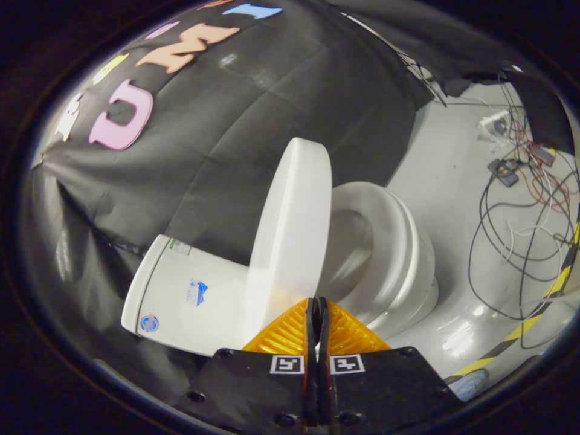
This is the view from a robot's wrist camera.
Determine whether the surface at 256,95 is positioned at a distance of less than 22 cm from the camera. -> no
Which lies at a shorter distance from the camera: the surface at 171,247 or the surface at 405,244? -> surface at 405,244
Please report how much more distance separates the camera from the surface at 180,243 than from the surface at 336,325. In centimeters, please. Just the number. -> 38.9
What is the depth separation between the surface at 435,174 and the surface at 399,117, the farther of the two? In centimeters, please. Just the number. -> 8.6
Length of the straight line joining the surface at 435,174 and the surface at 180,243? In centimeters, please. Just the number. -> 84.6
Could you work out the distance between the surface at 256,95 and the surface at 399,117? In centimeters, please. Just the number. -> 57.1
